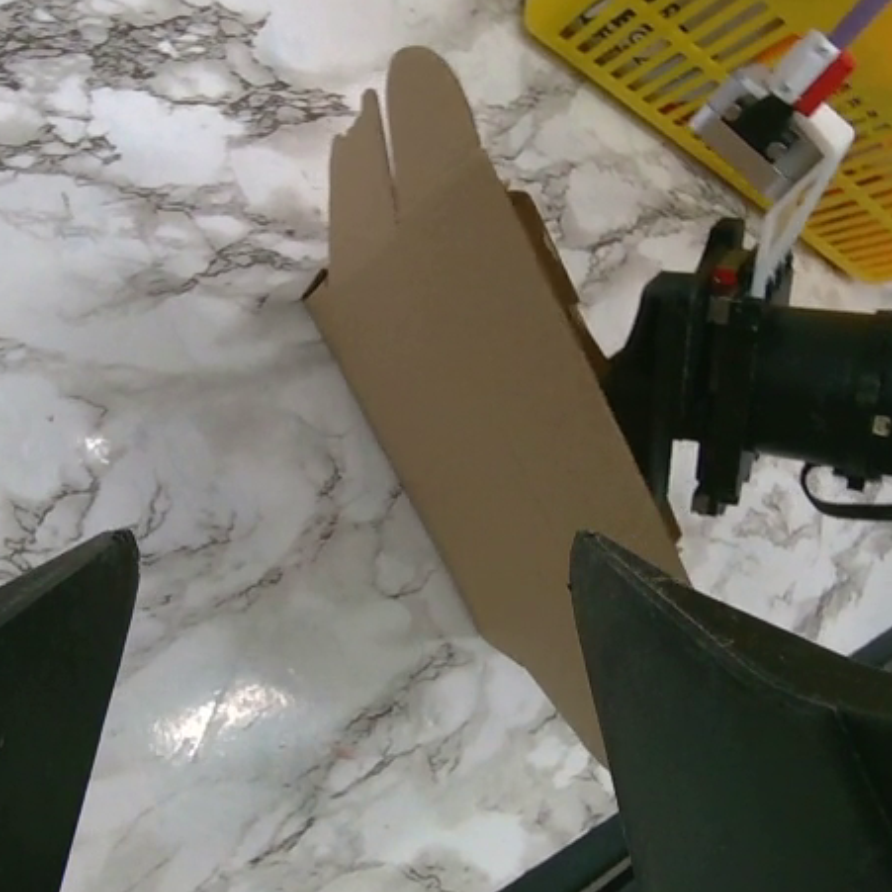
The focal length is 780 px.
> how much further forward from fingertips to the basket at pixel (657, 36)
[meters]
Approximately 0.359 m.
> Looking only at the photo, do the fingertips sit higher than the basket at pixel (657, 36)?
No.
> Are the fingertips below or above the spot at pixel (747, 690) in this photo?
Above.
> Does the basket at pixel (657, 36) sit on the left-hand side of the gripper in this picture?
no
